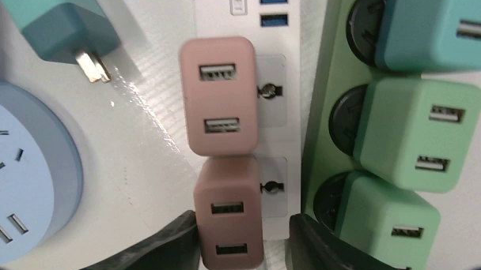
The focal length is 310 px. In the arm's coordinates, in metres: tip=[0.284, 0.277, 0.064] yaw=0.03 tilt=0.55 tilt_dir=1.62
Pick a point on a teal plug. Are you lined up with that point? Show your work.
Teal plug: at (64, 23)
Where the gripper would land: (245, 215)
Error right in the picture ≈ -0.077 m
Error up in the picture ≈ 0.085 m
Picture right, in the arm's axes = (cos(yaw), sin(yaw)) = (cos(0.03), sin(0.03)) = (1.000, 0.030)
Picture up, in the arm's axes = (-sin(yaw), cos(yaw)) = (-0.030, 1.000)
Move = error right × picture right + error up × picture up = -0.077 × (1.000, 0.030) + 0.085 × (-0.030, 1.000) = (-0.080, 0.083) m
Goal = tip + move = (0.284, 0.277) + (-0.080, 0.083) = (0.204, 0.360) m
Length of the move = √((-0.080)² + 0.083²) = 0.115 m
Lined up (within 0.02 m)? 0.115 ≥ 0.02, so no
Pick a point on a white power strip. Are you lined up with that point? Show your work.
White power strip: at (225, 13)
Where the gripper would land: (245, 215)
Error right in the picture ≈ -0.010 m
Error up in the picture ≈ 0.091 m
Picture right, in the arm's axes = (cos(yaw), sin(yaw)) = (cos(0.03), sin(0.03)) = (1.000, 0.030)
Picture up, in the arm's axes = (-sin(yaw), cos(yaw)) = (-0.030, 1.000)
Move = error right × picture right + error up × picture up = -0.010 × (1.000, 0.030) + 0.091 × (-0.030, 1.000) = (-0.013, 0.091) m
Goal = tip + move = (0.284, 0.277) + (-0.013, 0.091) = (0.271, 0.368) m
Length of the move = √((-0.013)² + 0.091²) = 0.092 m
Lined up (within 0.02 m)? 0.092 ≥ 0.02, so no
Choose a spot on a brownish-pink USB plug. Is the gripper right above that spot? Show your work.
Brownish-pink USB plug: at (218, 66)
Where the gripper would land: (245, 215)
Error right in the picture ≈ -0.009 m
Error up in the picture ≈ 0.067 m
Picture right, in the arm's axes = (cos(yaw), sin(yaw)) = (cos(0.03), sin(0.03)) = (1.000, 0.030)
Picture up, in the arm's axes = (-sin(yaw), cos(yaw)) = (-0.030, 1.000)
Move = error right × picture right + error up × picture up = -0.009 × (1.000, 0.030) + 0.067 × (-0.030, 1.000) = (-0.011, 0.067) m
Goal = tip + move = (0.284, 0.277) + (-0.011, 0.067) = (0.273, 0.344) m
Length of the move = √((-0.011)² + 0.067²) = 0.068 m
Lined up (within 0.02 m)? 0.068 ≥ 0.02, so no
